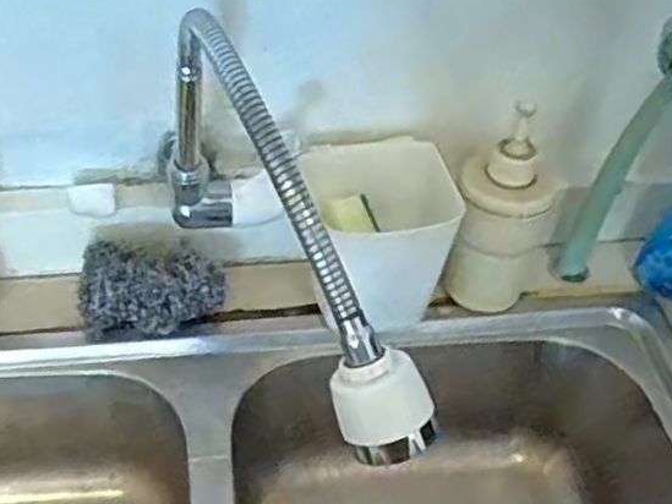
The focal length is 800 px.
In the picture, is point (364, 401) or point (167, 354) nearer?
point (364, 401)

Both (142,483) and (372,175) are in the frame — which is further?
(142,483)

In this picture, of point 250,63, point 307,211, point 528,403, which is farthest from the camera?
point 528,403

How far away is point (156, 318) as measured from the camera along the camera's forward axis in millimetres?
635

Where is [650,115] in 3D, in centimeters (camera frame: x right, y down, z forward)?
(23.8, -10.3, 63.8)

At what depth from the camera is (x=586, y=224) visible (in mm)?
715

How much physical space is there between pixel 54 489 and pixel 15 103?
36.9 centimetres

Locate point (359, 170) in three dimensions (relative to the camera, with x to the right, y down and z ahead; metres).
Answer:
(0.018, -0.065, 0.654)

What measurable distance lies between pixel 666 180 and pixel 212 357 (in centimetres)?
41.9

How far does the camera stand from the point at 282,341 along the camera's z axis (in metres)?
0.682

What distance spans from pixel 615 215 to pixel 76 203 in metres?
0.483

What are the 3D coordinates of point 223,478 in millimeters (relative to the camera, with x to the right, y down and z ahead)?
(-85, 171, 593)

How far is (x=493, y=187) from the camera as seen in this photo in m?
0.624

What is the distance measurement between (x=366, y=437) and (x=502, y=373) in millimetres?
384

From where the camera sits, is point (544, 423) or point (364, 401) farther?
point (544, 423)

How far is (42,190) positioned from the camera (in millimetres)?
655

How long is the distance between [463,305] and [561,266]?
0.112m

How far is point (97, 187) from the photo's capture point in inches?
25.94

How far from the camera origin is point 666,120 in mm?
708

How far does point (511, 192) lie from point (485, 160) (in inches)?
1.57

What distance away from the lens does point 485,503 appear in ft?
2.578

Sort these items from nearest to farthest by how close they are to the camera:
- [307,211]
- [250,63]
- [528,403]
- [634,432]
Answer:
[307,211], [250,63], [634,432], [528,403]

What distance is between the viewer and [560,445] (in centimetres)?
73.8
